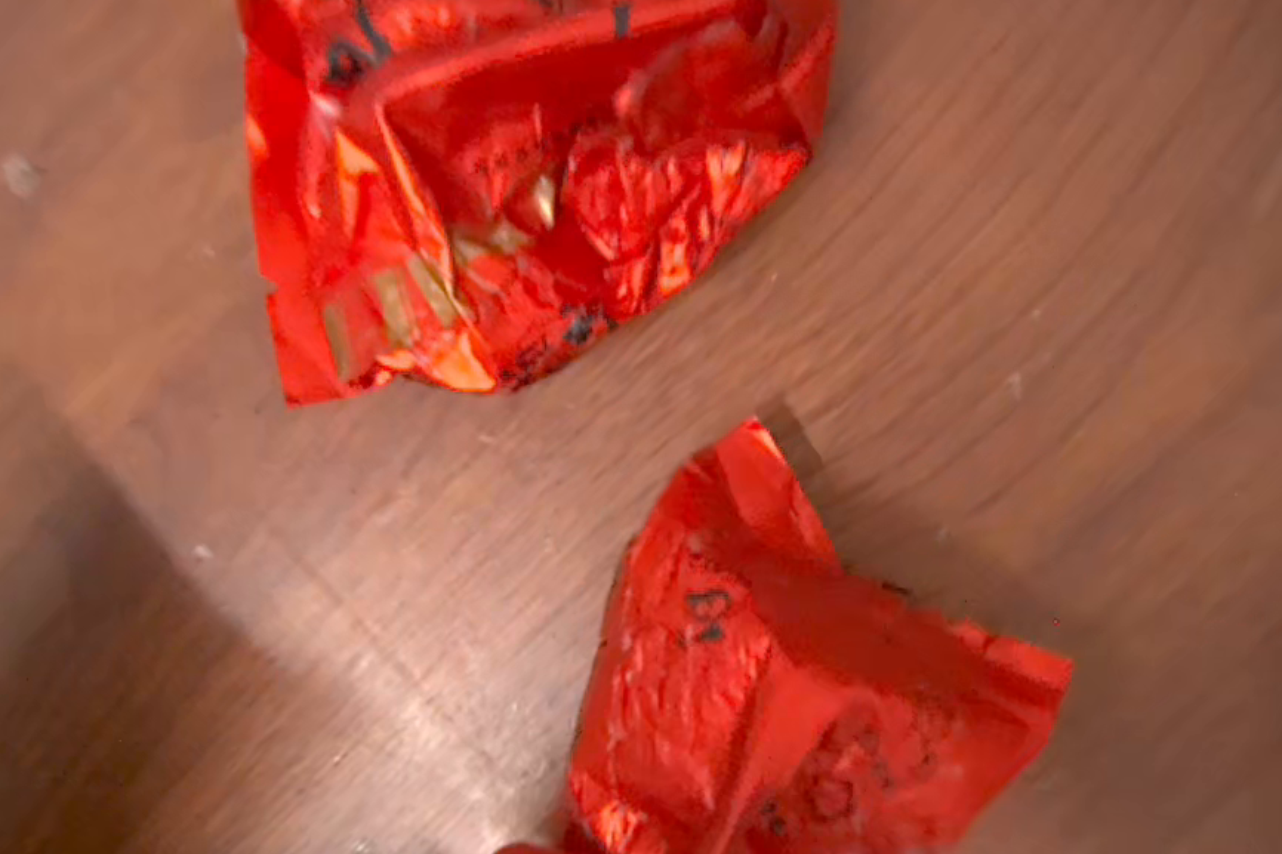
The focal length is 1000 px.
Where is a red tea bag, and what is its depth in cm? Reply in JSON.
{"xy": [515, 156], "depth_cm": 12.4}
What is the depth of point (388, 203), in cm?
12.2
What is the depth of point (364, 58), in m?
0.125
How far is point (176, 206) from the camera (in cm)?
14.4
